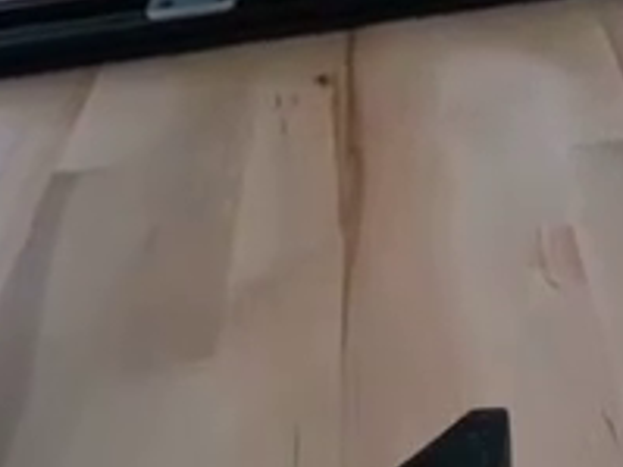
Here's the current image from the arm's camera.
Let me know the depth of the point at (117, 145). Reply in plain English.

The z-distance from the camera to the point at (117, 145) is 54.2 centimeters.

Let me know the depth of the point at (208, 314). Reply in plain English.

The z-distance from the camera to the point at (208, 314) is 41.2 centimeters.

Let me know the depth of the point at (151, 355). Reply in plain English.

The z-distance from the camera to the point at (151, 355) is 39.9 centimeters.

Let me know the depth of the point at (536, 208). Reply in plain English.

The z-distance from the camera to the point at (536, 208) is 41.8 centimeters.

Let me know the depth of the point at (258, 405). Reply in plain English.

The z-distance from the camera to the point at (258, 405) is 36.2 centimeters.

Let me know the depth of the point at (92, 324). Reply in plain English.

The z-distance from the camera to the point at (92, 324) is 42.4 centimeters.

